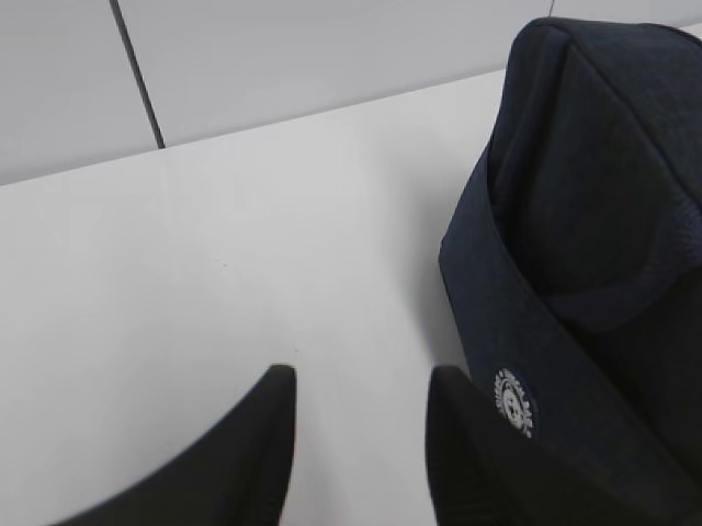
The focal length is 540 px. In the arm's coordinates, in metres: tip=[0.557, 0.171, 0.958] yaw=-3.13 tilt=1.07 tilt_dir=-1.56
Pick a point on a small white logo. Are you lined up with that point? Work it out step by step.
Small white logo: at (512, 402)
Going straight down, the gripper lands: below the picture
Offset right in the picture ≈ 0.072 m
Offset up in the picture ≈ 0.057 m
Picture right, in the arm's axes = (cos(yaw), sin(yaw)) = (cos(-3.13), sin(-3.13)) = (-1.000, -0.012)
Picture up, in the arm's axes = (-sin(yaw), cos(yaw)) = (0.012, -1.000)
Move = offset right × picture right + offset up × picture up = 0.072 × (-1.000, -0.012) + 0.057 × (0.012, -1.000) = (-0.071, -0.058) m
New position = tip + move = (0.557, 0.171) + (-0.071, -0.058) = (0.486, 0.113) m
Length of the move = √((-0.071)² + (-0.058)²) = 0.092 m
Lined up (within 0.02 m)? 0.092 ≥ 0.02, so no
